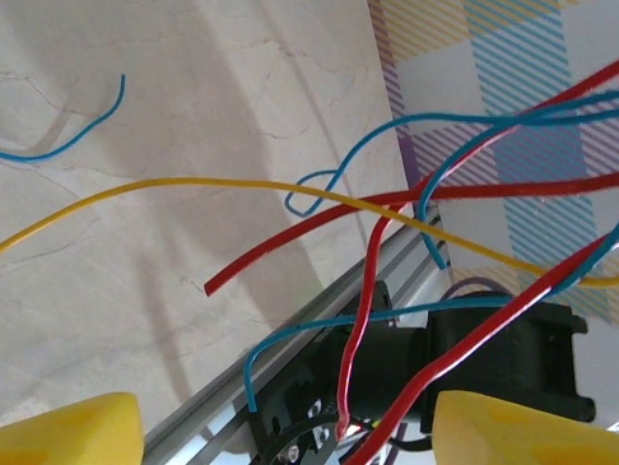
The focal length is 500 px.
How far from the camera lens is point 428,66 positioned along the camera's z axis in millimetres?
580

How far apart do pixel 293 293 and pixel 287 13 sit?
0.683 feet

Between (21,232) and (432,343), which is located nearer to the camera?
(21,232)

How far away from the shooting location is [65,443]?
0.229ft

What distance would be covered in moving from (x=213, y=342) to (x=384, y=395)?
0.116 meters

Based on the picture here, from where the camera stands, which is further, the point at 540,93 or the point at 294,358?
the point at 540,93

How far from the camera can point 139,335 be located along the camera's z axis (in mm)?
224

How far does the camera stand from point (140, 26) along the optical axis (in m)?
0.247

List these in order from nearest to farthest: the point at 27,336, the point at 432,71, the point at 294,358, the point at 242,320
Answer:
the point at 27,336, the point at 242,320, the point at 294,358, the point at 432,71

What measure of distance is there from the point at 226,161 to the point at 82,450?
23.4 centimetres

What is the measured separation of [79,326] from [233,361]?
9.9 cm

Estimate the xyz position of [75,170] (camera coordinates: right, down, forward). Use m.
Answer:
(-0.099, -0.026, 0.206)

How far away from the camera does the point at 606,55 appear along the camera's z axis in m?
0.504

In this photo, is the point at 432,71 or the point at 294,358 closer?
the point at 294,358

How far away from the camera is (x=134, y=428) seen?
0.295 ft

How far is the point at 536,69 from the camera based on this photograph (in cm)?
53.4

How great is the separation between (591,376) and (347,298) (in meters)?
0.173

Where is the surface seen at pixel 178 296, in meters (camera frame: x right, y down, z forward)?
(-0.065, 0.032, 0.248)

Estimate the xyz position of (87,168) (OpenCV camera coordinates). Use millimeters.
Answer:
(-96, -28, 211)

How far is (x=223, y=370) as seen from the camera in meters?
0.269

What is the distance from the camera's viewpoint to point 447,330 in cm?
29.3

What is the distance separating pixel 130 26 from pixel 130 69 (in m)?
0.023

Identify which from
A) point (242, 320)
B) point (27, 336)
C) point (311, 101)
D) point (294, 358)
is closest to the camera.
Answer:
point (27, 336)
